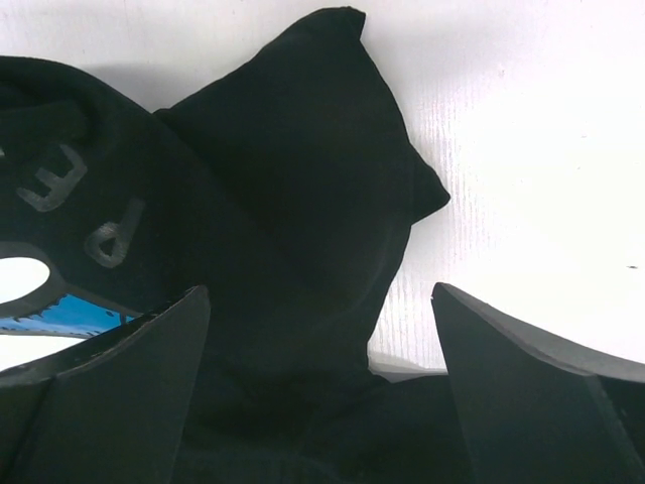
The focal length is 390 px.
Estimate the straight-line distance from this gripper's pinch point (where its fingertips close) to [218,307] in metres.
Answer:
0.068

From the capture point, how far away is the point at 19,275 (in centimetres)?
15.4

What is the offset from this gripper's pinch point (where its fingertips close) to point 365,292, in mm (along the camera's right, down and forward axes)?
(25, 8, 74)

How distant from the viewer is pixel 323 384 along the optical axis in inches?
10.06

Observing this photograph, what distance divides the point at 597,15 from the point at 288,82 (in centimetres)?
15.9

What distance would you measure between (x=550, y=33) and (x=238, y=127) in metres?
0.170

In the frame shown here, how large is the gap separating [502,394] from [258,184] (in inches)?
6.46

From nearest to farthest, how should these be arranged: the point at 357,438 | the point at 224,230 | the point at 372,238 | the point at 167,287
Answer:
the point at 167,287
the point at 224,230
the point at 372,238
the point at 357,438

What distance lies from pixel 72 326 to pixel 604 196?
0.282m

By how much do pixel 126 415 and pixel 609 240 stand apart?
0.827ft

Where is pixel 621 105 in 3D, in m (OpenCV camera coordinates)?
(0.156, -0.075, 0.204)

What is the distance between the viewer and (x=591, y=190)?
0.715 ft

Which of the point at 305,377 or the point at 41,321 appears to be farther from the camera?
the point at 305,377

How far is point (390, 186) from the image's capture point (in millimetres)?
218

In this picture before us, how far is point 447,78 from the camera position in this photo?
21.4 centimetres

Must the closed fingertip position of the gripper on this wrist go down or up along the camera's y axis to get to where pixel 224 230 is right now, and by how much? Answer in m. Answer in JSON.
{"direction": "up", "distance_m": 0.026}

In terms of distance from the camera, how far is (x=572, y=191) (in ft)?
0.720

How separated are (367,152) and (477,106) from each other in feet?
0.218

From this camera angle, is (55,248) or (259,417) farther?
(259,417)

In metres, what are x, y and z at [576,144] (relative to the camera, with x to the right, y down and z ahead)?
(0.138, -0.056, 0.213)

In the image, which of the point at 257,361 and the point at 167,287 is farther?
the point at 257,361

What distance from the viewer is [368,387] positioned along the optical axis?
0.854ft

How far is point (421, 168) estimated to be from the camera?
0.226 meters

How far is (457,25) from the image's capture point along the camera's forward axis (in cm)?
20.7

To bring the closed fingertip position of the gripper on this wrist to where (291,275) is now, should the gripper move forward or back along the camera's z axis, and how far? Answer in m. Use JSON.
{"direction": "forward", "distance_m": 0.064}

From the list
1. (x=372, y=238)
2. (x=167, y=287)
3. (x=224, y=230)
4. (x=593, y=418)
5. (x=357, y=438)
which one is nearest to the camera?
(x=593, y=418)

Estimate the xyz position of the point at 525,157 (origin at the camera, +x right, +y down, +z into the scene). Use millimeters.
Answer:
(113, -50, 219)
